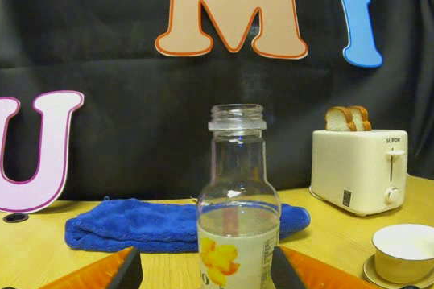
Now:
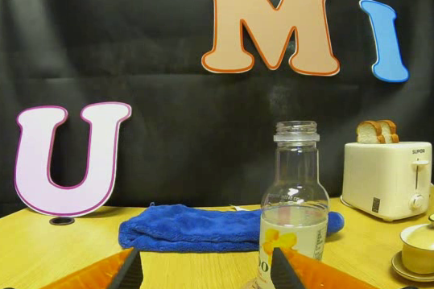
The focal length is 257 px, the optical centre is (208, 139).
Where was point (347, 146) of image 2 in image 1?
[315, 134]
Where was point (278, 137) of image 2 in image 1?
[213, 124]
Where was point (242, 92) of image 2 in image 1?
[200, 76]
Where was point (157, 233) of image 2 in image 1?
[104, 231]
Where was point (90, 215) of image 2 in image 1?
[44, 211]
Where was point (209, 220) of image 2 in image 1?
[162, 217]
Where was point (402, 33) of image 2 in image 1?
[376, 18]
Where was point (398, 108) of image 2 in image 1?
[372, 94]
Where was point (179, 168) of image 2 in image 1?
[134, 159]
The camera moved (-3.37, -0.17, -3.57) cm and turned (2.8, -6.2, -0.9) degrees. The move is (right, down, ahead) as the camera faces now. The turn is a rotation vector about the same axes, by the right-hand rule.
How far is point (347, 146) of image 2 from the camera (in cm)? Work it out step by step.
In image 1: (315, 134)
Lens distortion: too large to triangulate
Estimated depth ≈ 55.2 cm
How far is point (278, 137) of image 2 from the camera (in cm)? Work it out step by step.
In image 1: (213, 124)
Lens distortion: small
Without the rotation = (213, 124) rotated by (-2.8, 6.2, 0.9) degrees = (241, 137)
Disparity in x = 241 − 278 = -37 px
Pixels from centre = 241 − 208 = 33 px
Depth = (focal length × move right − pixels from centre × move ahead) / disparity = (257 × (-3.37) − 33 × (-3.57)) / (-37) = (-866.09 − (-117.81)) / (-37) = -748.28 / (-37) = 20.2 cm
